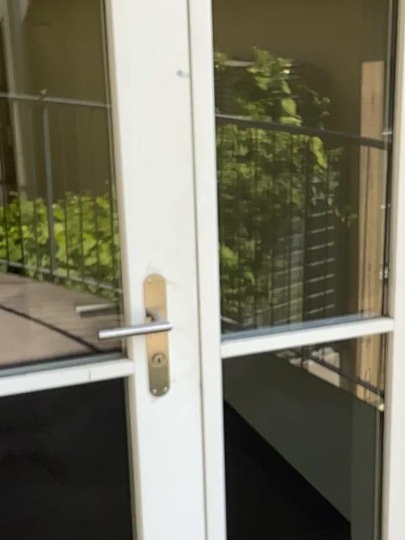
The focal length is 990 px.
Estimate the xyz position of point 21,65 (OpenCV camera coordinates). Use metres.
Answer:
(-0.84, -0.95, 4.71)

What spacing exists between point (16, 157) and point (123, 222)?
3.19m

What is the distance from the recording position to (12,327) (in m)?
1.80

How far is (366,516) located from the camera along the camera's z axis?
6.96ft

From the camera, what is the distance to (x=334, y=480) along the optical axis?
2967mm

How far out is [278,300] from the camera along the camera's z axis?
2.94 metres

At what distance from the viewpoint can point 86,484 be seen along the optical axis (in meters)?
3.16

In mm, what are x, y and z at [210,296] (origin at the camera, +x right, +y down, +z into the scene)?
(14, 47, 1792)

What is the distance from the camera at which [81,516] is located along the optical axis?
3.04 m

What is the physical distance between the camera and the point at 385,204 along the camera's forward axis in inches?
72.9

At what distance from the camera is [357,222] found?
2811mm

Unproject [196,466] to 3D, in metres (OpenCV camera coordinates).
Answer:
(-0.01, 0.37, 1.83)

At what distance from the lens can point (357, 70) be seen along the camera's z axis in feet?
8.93
